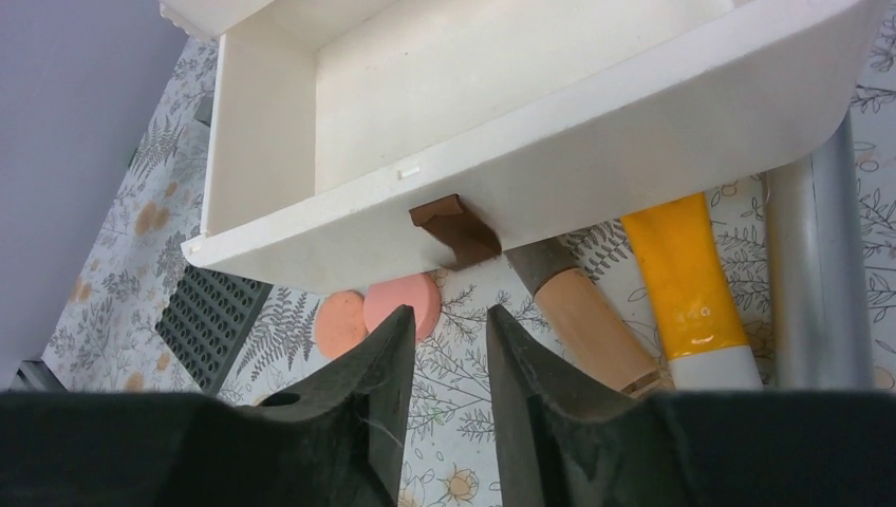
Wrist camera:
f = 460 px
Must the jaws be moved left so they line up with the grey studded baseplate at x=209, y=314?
yes
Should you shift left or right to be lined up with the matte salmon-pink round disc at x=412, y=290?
left
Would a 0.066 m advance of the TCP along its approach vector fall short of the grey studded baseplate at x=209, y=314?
yes
